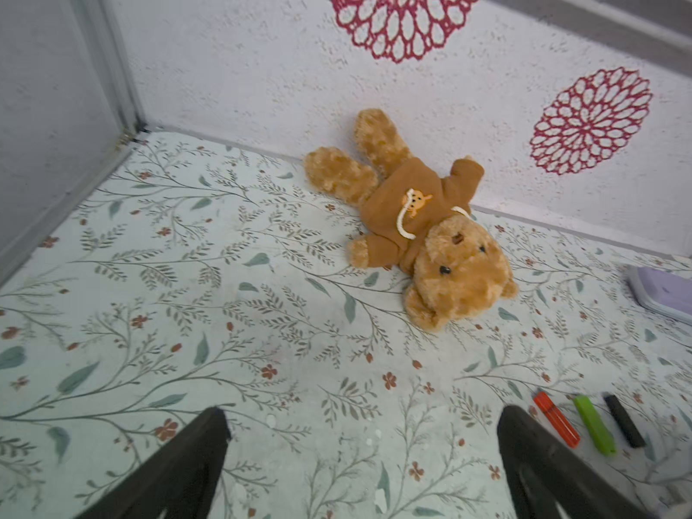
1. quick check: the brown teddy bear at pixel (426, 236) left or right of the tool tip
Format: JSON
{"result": "right"}
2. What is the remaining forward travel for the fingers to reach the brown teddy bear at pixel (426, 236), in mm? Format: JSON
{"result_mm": 281}
